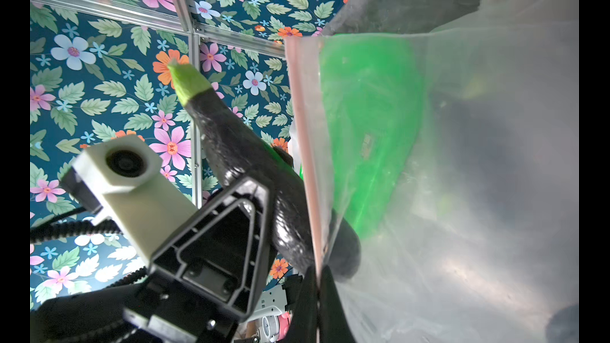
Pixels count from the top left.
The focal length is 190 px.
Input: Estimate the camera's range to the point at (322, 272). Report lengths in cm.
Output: 8.2
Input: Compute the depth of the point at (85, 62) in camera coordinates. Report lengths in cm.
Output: 58.0
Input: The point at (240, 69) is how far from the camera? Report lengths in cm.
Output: 76.1
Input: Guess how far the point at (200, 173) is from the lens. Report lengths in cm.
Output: 74.2
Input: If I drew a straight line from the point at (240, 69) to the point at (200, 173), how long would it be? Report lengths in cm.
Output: 41.1
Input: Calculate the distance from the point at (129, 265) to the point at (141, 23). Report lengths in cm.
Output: 75.4
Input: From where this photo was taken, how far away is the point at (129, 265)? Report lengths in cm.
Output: 67.8
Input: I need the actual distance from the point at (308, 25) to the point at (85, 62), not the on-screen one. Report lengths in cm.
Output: 68.9
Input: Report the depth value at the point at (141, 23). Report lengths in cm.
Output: 60.2
